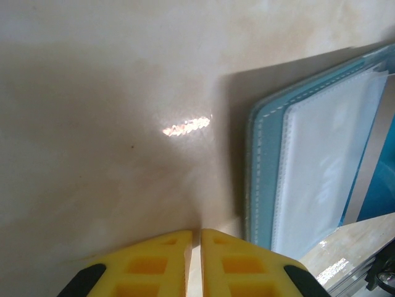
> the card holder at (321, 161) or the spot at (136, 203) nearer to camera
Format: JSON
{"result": "spot at (136, 203)"}
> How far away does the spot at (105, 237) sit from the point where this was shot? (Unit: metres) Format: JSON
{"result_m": 0.072}
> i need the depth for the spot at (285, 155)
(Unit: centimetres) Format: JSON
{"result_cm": 7.9}
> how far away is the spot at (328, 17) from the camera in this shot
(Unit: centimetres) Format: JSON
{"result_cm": 7.7}
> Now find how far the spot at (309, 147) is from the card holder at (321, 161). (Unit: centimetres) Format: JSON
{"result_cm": 1.4}
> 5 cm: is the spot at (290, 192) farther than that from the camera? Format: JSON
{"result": true}
